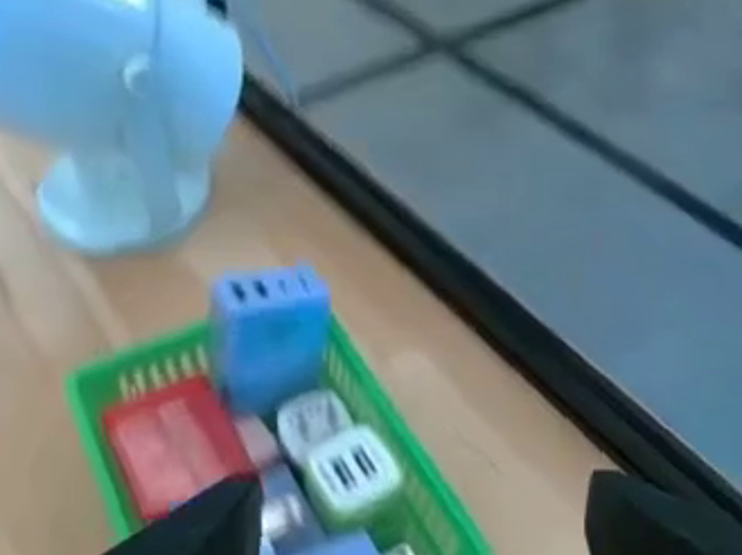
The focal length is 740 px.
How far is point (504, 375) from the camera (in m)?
0.369
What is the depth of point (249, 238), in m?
0.429
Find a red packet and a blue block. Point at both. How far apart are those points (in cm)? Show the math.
Red packet: pixel (170, 454), depth ≈ 27.5 cm
Blue block: pixel (267, 326), depth ≈ 29.2 cm
Difference in the image plane ≈ 6.0 cm
Depth difference = 29.2 − 27.5 = 1.7 cm
Straight-line distance = √(difference in the image plane² + depth difference²) = √(6.0² + 1.7²) = 6.2 cm
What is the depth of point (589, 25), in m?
2.242
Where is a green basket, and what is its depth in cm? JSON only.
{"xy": [283, 501], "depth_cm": 26.5}
